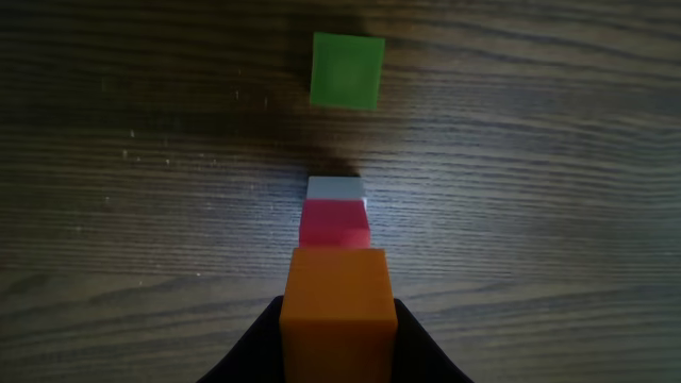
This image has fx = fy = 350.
depth reading for the green cube at (346, 69) (cm): 12.6
depth reading for the red cube at (335, 226) (cm): 12.6
depth reading for the white cube at (337, 190) (cm): 15.5
depth reading for the orange cube at (337, 303) (cm): 7.9
depth reading for the surface at (179, 275) (cm): 18.8
